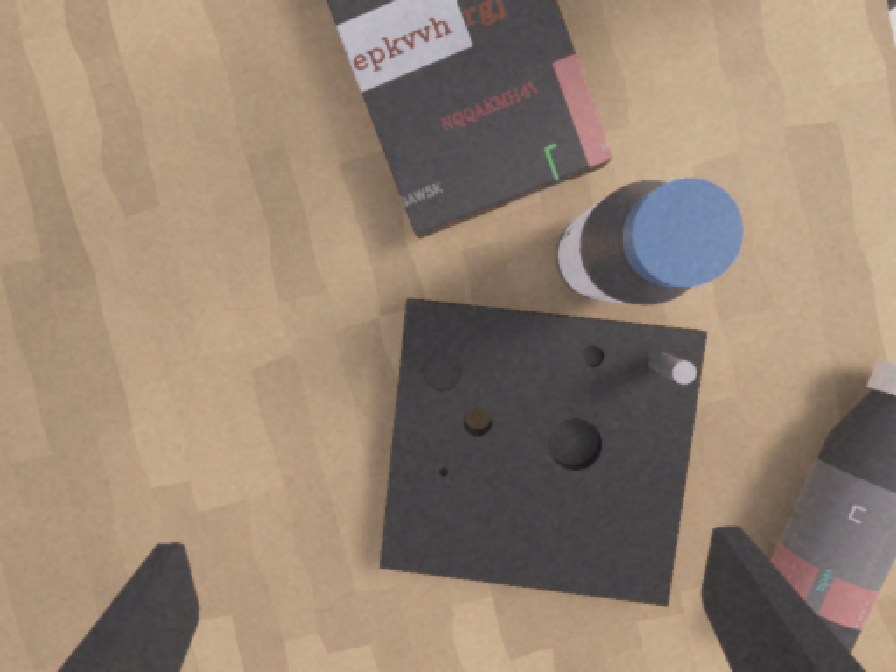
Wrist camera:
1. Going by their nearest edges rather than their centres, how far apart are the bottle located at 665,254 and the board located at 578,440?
1cm.
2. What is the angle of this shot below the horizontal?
84°.
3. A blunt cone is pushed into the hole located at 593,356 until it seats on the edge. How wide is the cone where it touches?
1cm.
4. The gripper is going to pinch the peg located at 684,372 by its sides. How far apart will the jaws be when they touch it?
1cm.
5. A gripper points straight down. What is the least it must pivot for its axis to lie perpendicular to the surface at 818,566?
42°.
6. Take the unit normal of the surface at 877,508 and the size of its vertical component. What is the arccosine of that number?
13°.
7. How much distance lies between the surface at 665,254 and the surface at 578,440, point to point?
16cm.
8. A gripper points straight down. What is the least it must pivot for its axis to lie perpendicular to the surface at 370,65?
0°.
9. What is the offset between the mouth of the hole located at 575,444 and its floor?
1cm.
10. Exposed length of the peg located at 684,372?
4cm.
